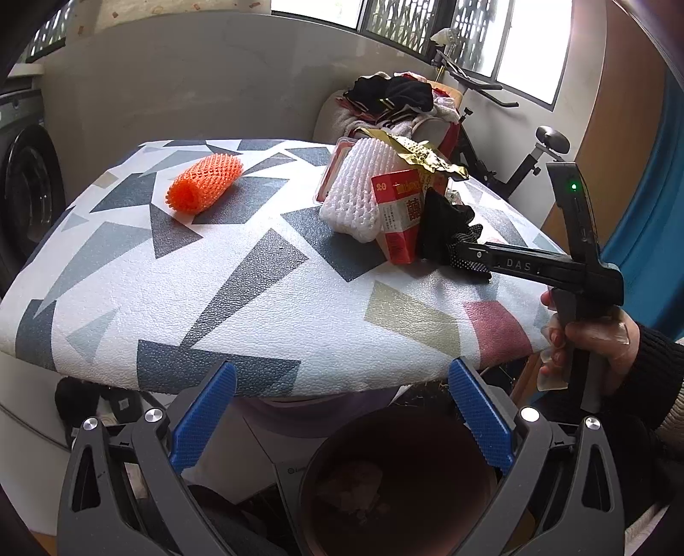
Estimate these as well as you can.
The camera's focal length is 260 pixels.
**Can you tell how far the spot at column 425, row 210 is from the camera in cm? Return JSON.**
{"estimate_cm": 25.3}

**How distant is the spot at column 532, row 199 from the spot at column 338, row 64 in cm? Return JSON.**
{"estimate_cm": 133.2}

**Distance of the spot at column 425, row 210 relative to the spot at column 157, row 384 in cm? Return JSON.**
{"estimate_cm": 27.9}

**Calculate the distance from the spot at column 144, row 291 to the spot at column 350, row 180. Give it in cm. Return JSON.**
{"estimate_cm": 21.9}

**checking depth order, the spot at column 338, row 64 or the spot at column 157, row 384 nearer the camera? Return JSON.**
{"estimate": "spot at column 157, row 384"}

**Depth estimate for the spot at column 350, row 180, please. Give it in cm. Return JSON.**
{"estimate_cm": 25.2}

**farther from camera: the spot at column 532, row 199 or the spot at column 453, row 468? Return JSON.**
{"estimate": "spot at column 532, row 199"}

